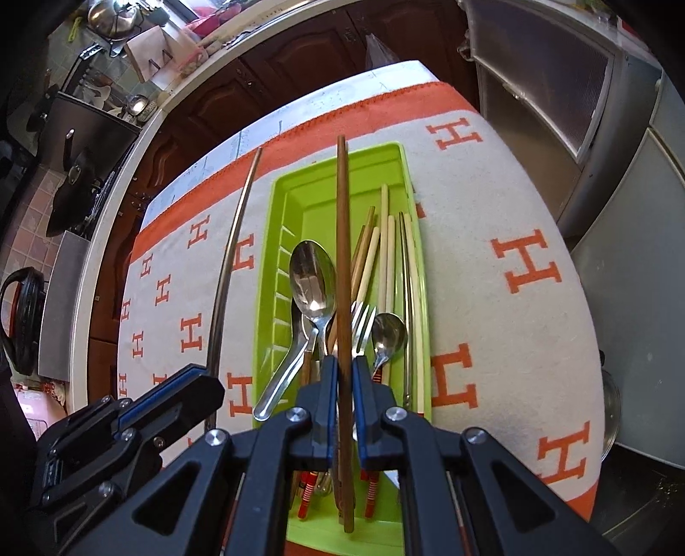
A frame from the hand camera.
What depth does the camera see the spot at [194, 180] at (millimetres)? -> Approximately 407 millimetres.
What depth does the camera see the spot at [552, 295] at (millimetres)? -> Approximately 146 millimetres.
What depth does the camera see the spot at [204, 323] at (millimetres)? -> Approximately 273 millimetres.
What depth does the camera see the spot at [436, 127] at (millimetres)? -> Approximately 222 millimetres.
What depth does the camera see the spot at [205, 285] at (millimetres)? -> Approximately 289 millimetres.
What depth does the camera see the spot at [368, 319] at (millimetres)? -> Approximately 179 millimetres.
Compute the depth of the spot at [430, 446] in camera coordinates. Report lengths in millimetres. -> Approximately 63 millimetres.
